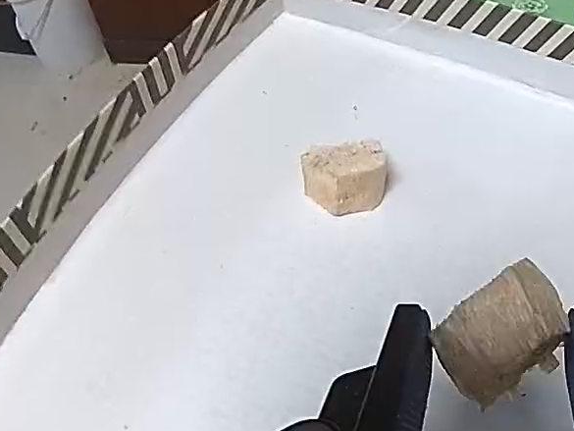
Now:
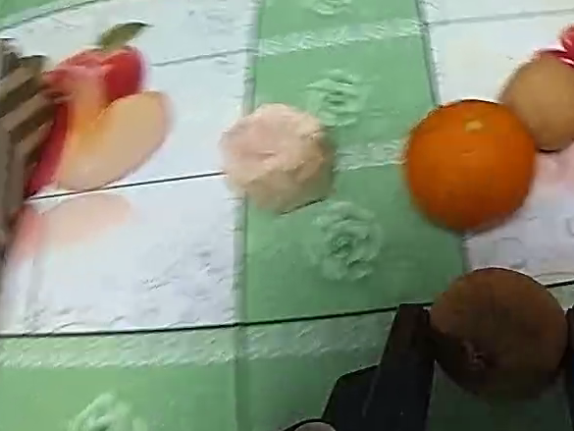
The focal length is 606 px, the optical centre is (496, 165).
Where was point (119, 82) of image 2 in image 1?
out of view
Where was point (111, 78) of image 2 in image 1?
out of view
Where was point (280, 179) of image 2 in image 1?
out of view
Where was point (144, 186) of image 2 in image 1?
out of view
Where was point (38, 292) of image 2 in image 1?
out of view
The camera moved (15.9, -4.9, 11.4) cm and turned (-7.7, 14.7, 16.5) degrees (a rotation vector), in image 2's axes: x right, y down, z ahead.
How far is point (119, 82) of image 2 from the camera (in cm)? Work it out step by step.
Same point in image 1: out of view, so can't triangulate
Depth: about 17.7 cm
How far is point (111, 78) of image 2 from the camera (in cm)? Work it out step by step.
Same point in image 1: out of view, so can't triangulate
Depth: about 17.8 cm
